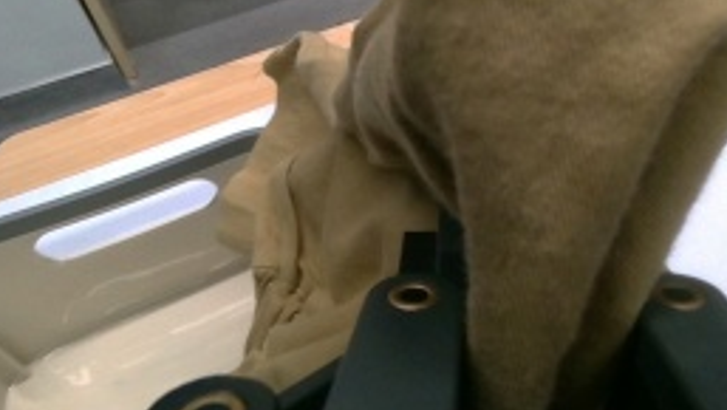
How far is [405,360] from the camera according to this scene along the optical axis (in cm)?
6.7

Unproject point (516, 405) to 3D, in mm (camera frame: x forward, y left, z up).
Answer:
(72, -18, -24)

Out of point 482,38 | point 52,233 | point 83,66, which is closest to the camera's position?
point 482,38

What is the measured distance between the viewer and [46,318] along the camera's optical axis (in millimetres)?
334

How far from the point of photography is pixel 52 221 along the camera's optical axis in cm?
30.2

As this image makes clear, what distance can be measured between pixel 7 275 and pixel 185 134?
0.192 meters

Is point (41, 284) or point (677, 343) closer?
point (677, 343)

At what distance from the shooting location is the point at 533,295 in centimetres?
6.5

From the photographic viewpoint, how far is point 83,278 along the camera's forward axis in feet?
1.082

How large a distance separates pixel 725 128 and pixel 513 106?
2.2 centimetres

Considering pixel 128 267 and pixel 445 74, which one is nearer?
pixel 445 74

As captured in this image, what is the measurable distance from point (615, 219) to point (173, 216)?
0.963 feet

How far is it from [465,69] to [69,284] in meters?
0.313

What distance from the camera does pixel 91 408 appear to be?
0.325 metres

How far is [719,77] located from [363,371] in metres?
0.047

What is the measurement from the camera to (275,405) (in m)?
0.066

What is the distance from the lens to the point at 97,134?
491mm

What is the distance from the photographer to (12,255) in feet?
1.003

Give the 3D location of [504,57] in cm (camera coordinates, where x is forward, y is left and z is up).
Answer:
(5.9, -1.4, 1.5)

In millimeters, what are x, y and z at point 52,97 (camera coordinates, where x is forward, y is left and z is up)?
(1477, 695, 247)

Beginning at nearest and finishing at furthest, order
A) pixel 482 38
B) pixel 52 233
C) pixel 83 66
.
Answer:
pixel 482 38 → pixel 52 233 → pixel 83 66

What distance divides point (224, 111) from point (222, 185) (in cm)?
18.4
